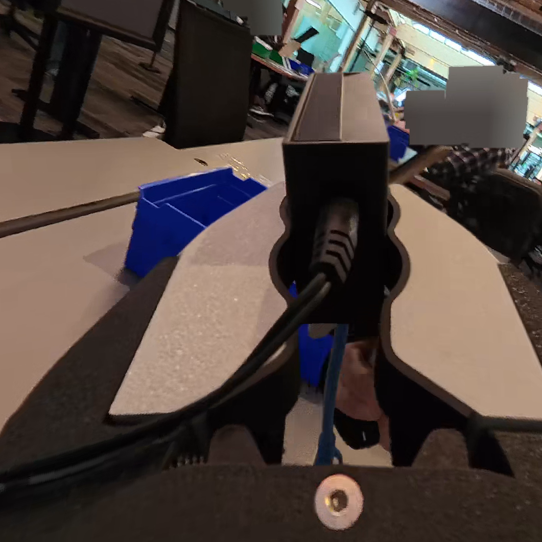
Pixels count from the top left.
Which is nearest the camera out of pixel (44,531) and pixel (229,133)? Pixel (44,531)
How far off is pixel (353,500) from whoever took this picture, in mm? 54 mm
distance camera pixel (414,472)
Use mm. 54 mm
What's the depth to pixel (216,310), in mm? 85 mm
Would you say pixel (523,519) or pixel (36,174) is farther from the camera? Pixel (36,174)
